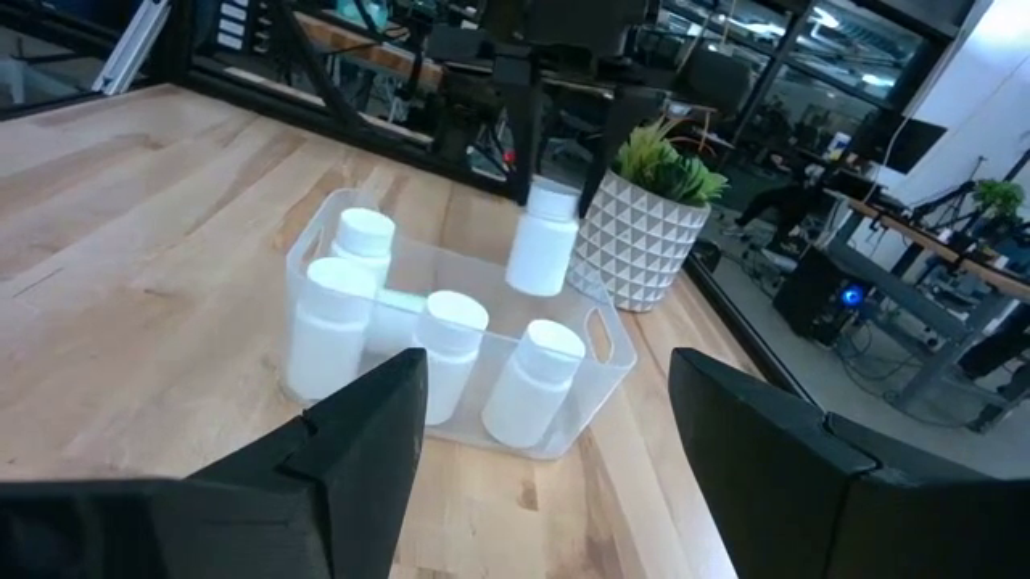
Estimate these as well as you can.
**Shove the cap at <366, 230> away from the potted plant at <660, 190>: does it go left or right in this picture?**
Left

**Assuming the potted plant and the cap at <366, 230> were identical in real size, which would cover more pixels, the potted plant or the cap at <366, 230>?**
The cap

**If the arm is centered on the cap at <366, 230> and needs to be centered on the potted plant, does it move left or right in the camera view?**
Right

